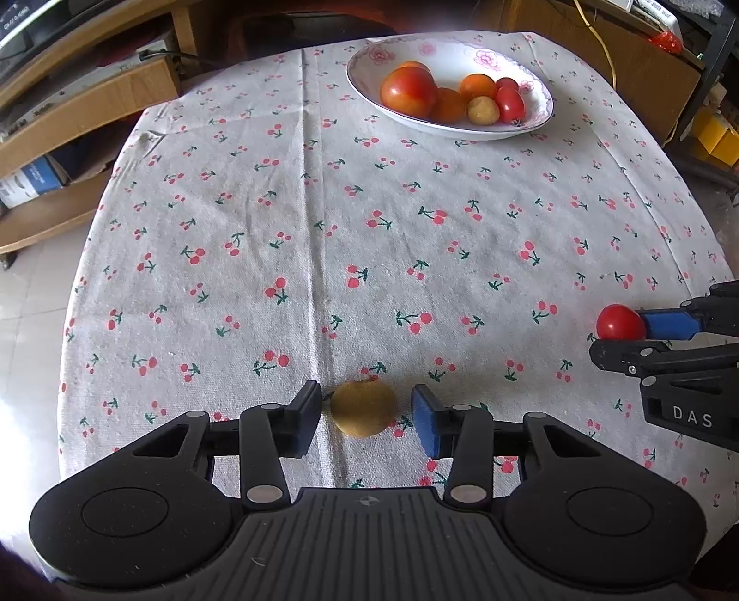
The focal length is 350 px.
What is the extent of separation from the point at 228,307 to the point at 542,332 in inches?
7.23

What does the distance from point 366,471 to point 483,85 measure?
0.978 feet

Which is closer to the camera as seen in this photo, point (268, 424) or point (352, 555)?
point (352, 555)

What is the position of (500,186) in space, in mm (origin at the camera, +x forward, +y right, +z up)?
(230, 98, 93)

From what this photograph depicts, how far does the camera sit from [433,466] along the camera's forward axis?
0.514 feet

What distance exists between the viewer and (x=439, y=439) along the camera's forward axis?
0.339ft

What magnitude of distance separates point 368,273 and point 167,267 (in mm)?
132

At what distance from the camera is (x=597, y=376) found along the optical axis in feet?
0.57

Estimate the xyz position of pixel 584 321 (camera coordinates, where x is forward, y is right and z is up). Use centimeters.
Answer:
(18.7, 13.6, -0.6)

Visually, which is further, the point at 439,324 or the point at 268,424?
the point at 439,324

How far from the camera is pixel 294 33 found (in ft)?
1.16

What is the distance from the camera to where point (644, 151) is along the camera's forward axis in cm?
26.1

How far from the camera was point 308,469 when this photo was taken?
0.16m

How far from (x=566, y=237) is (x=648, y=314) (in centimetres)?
8.2

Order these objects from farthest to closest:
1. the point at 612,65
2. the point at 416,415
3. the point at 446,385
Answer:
1. the point at 612,65
2. the point at 446,385
3. the point at 416,415

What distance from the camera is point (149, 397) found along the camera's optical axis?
0.16m

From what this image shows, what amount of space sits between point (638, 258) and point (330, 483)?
0.873 ft

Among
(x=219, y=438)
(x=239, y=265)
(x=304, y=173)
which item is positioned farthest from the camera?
(x=304, y=173)

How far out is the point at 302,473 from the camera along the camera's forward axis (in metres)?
0.15

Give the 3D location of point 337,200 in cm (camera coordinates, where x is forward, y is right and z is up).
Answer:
(22.2, -2.1, 7.5)

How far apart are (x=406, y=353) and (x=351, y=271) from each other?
0.188 feet

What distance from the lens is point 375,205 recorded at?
0.22 m
